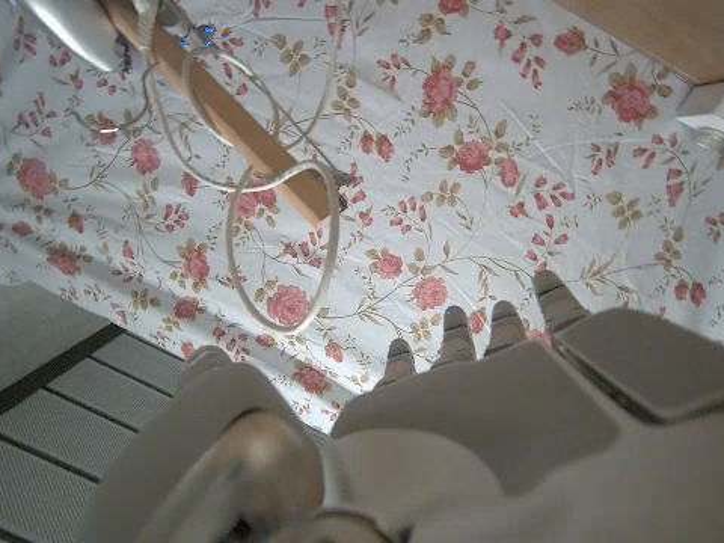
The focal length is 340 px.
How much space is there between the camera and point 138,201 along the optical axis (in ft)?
2.23

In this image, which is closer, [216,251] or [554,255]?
[554,255]

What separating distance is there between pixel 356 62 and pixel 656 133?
47.9 centimetres

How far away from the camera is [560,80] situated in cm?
51.3

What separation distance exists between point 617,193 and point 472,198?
8.99 inches

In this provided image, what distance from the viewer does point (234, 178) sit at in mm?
632

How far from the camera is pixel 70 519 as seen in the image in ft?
3.41

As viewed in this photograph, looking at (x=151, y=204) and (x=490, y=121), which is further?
(x=151, y=204)

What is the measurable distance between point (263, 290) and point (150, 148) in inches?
12.64

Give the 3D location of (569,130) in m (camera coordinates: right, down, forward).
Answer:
(0.326, -0.203, 0.526)

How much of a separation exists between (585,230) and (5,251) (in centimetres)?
119.9

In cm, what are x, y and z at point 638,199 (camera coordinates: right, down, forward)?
(45.0, -10.6, 54.0)

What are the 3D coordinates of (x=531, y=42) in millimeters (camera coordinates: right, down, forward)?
(254, -313, 505)

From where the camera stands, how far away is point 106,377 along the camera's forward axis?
1379 millimetres

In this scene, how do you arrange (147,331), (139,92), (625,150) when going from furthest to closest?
(147,331) → (139,92) → (625,150)

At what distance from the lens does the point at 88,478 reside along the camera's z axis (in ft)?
3.70

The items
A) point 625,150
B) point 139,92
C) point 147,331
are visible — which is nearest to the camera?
point 625,150

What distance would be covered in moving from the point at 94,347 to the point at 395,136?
1.57m

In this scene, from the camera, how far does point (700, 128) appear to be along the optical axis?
0.50 m

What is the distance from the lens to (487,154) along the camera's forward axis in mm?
547

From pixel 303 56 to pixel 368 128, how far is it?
0.15 metres

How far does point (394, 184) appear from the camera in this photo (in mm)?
581
